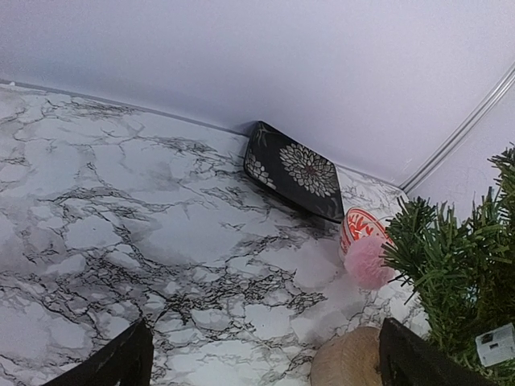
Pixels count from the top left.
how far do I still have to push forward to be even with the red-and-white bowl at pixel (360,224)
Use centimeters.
31.4 cm
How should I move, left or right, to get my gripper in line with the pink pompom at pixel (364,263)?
Right
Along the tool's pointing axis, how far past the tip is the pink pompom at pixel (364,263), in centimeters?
20.2 cm
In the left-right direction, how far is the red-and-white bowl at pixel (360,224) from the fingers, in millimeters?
161 mm to the right
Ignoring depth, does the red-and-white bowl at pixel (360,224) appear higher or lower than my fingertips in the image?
Higher
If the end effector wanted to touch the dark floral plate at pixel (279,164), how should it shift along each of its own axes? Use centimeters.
2.8 cm to the right; 5.9 cm down; 40.4 cm forward
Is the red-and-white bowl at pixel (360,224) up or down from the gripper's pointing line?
Down
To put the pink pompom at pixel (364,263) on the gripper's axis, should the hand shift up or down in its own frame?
Down
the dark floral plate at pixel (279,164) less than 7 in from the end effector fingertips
No
